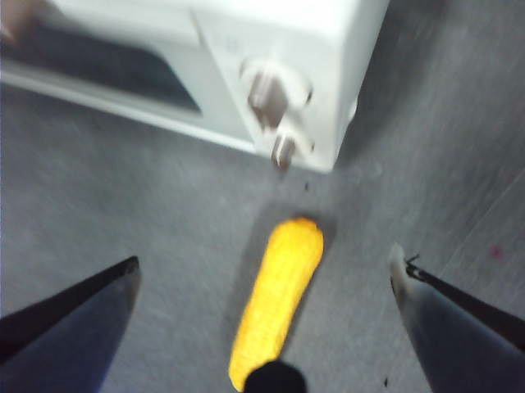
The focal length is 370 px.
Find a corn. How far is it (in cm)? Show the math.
Position in the image: (294, 249)
Endpoints: (250, 297), (294, 312)
Span in pixels = sqrt((294 - 250)^2 + (312 - 297)^2) = 46 px
True span: about 3.5 cm
Distance from the camera = focal length * true span / span in pixels = 370 * 3.5 / 46 = 28.2 cm
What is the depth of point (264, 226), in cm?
32.1
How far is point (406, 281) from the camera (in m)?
0.119
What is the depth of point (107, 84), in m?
0.308
